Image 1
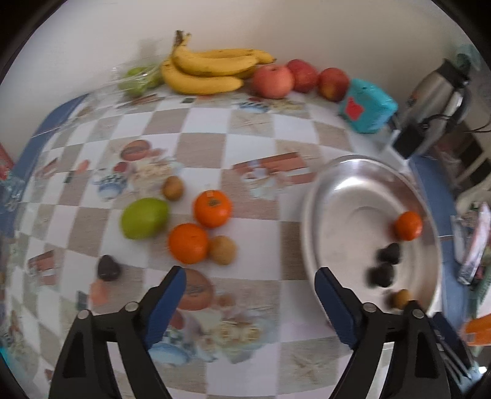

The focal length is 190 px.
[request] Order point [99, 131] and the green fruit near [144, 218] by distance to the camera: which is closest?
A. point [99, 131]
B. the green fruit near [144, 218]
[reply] B
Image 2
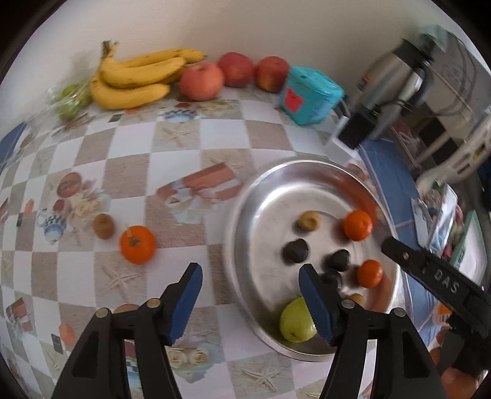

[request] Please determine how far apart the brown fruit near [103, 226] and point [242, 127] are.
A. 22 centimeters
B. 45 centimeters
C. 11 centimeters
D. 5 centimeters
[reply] A
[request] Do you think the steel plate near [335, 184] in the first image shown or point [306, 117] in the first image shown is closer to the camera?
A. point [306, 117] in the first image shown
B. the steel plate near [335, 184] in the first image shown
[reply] B
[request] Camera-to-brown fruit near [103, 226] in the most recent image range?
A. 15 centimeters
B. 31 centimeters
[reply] A
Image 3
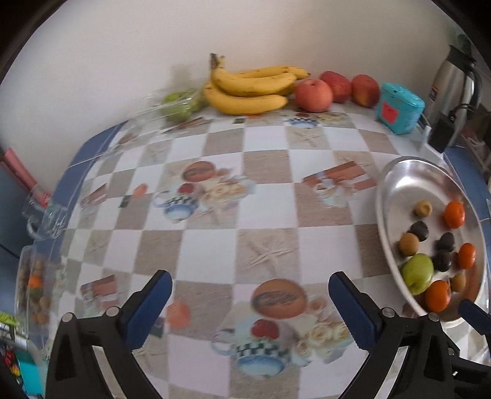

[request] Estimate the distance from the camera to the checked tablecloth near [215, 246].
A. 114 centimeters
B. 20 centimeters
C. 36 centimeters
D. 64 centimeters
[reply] B
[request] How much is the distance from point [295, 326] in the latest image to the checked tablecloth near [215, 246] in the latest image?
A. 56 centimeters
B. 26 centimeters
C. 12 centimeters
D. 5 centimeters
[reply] C
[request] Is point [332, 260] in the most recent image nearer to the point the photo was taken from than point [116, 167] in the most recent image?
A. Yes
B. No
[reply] A
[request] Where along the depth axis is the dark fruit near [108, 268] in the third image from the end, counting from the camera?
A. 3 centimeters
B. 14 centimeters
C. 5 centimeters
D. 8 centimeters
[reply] B
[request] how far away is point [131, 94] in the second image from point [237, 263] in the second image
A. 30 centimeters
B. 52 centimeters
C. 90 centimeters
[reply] A
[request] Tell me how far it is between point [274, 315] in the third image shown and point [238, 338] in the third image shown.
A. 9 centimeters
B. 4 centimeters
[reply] B
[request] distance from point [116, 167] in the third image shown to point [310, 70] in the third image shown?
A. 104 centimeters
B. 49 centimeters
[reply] B
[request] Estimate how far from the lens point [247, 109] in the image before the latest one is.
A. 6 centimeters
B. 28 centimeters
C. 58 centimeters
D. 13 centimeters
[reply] B
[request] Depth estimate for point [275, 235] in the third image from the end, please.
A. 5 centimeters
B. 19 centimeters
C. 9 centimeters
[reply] B
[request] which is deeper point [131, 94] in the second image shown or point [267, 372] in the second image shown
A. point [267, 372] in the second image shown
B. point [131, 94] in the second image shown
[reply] B
